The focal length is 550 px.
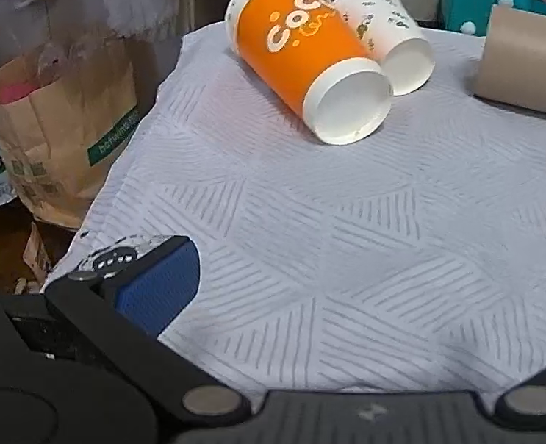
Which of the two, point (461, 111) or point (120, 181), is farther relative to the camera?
point (461, 111)

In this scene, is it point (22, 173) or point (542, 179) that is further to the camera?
point (22, 173)

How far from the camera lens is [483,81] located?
38.2 cm

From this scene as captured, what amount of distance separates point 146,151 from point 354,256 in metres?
0.150

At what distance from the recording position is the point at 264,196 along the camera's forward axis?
31.4cm

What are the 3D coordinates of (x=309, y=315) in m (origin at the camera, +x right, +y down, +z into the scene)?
(0.016, 0.042, 0.246)

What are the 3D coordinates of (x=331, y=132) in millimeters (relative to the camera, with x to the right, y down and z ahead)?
(38, -57, 348)

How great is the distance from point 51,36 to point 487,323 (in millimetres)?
1289

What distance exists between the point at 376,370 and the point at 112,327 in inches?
6.08

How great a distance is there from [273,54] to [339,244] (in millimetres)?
150

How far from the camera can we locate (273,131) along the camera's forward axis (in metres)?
0.364

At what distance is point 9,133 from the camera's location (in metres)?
0.921

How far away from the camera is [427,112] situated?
1.266 ft

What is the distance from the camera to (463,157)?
344 mm

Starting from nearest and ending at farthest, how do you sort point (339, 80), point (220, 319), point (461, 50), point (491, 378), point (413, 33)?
point (491, 378)
point (220, 319)
point (339, 80)
point (413, 33)
point (461, 50)

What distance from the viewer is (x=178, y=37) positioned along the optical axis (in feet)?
3.884

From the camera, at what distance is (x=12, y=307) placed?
0.314ft

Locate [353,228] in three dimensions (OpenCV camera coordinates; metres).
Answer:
(0.043, 0.004, 0.293)

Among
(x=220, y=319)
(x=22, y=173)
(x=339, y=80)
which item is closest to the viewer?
(x=220, y=319)

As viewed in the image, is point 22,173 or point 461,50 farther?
point 22,173

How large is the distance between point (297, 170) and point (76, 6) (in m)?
1.077

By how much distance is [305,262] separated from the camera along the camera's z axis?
27.3cm

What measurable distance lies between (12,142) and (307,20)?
2.549 feet
